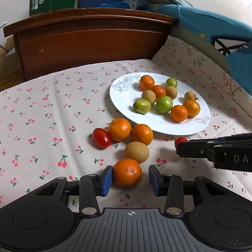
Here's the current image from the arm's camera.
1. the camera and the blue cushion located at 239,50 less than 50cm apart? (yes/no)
yes
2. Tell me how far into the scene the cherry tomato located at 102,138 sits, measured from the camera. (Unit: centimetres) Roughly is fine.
About 19cm from the camera.
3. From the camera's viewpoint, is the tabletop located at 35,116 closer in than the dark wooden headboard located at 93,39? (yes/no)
yes
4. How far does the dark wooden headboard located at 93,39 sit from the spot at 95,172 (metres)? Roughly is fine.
It's about 0.34m.
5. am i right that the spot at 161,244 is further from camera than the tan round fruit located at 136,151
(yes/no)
no
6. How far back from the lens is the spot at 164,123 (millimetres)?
Roughly 229mm.
